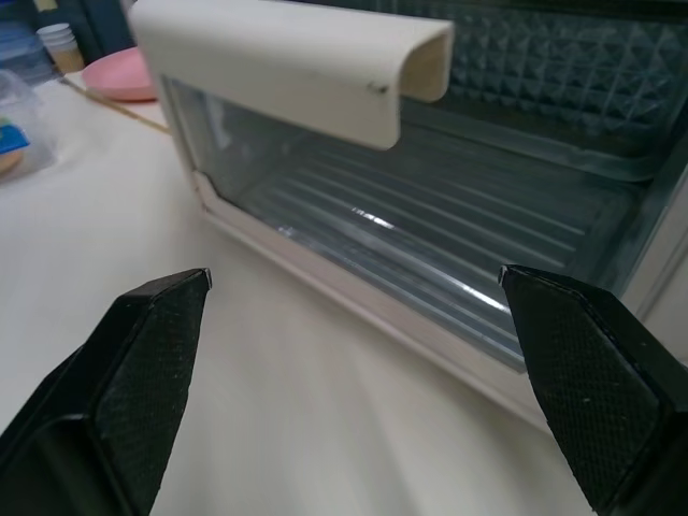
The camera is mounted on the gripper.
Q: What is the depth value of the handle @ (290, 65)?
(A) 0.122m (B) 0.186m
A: (A) 0.122m
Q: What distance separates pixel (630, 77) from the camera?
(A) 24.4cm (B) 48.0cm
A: (A) 24.4cm
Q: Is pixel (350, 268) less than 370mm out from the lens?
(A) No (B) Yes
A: (B) Yes
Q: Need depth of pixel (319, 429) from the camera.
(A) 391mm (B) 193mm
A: (B) 193mm
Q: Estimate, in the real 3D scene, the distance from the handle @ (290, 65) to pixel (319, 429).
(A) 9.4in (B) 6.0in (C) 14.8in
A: (B) 6.0in
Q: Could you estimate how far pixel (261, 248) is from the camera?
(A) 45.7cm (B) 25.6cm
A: (B) 25.6cm
